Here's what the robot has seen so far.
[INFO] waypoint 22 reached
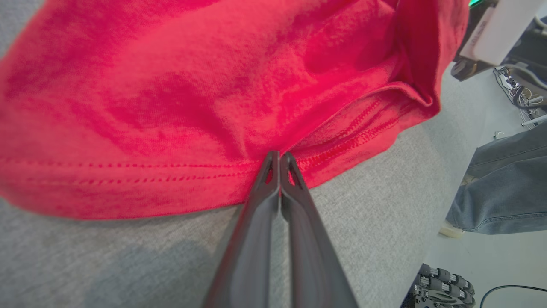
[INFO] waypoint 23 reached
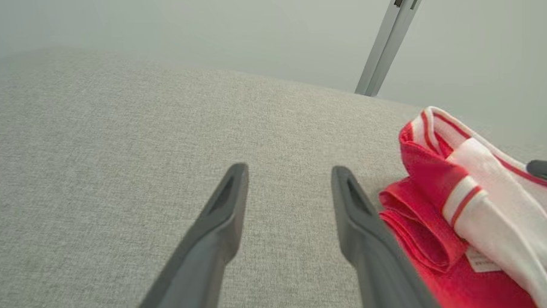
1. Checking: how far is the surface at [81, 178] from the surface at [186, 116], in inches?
4.4 in
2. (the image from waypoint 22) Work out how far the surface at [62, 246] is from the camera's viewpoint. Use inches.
3.0 in
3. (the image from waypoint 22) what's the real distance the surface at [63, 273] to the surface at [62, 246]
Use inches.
0.4 in
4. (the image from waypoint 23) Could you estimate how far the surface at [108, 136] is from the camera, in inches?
9.7 in
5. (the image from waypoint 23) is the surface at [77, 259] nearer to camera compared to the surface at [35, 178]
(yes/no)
Yes
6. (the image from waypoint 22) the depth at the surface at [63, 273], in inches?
2.9 in
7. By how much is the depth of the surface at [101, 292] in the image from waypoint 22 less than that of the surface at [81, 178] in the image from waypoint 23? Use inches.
5.0 in
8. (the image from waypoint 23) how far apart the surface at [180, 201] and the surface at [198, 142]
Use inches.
2.7 in
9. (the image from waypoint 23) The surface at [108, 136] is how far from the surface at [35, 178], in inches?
2.4 in
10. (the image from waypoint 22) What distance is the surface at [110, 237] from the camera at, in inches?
3.4 in
